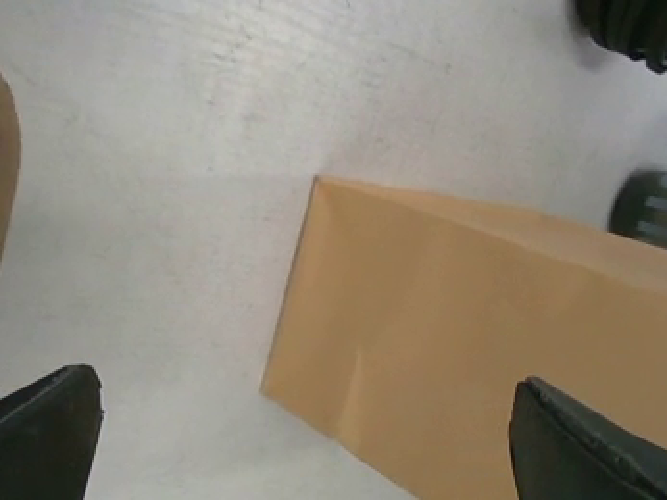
From the camera's viewpoint, the farther of the spot at (60, 314) and the spot at (602, 425) is the spot at (60, 314).
Along the camera's viewing axis, the spot at (404, 372) is 30.7 centimeters out.
The bag at (581, 352) lies at roughly 25.4 centimeters from the camera.
Between the spot at (233, 125) and the spot at (604, 218), the greater distance from the camera belongs to the spot at (604, 218).
